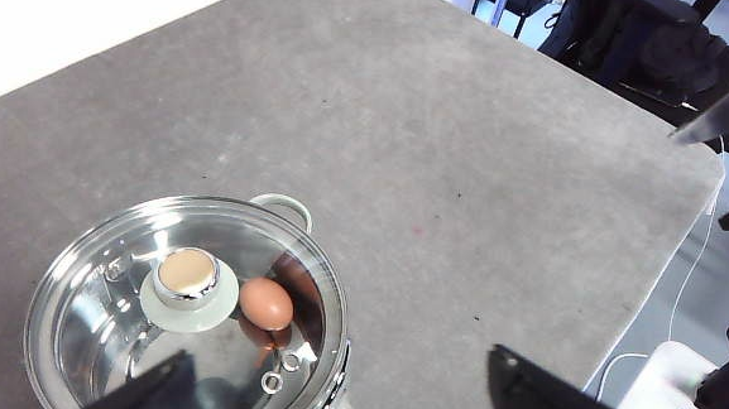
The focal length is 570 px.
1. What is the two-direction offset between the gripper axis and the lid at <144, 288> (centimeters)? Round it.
15 cm left, 11 cm down.
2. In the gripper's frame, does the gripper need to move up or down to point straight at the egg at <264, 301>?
Down.
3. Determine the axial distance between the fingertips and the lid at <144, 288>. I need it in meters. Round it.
0.28 m.
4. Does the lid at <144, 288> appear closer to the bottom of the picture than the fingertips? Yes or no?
No.
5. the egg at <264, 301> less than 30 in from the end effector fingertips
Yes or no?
Yes.
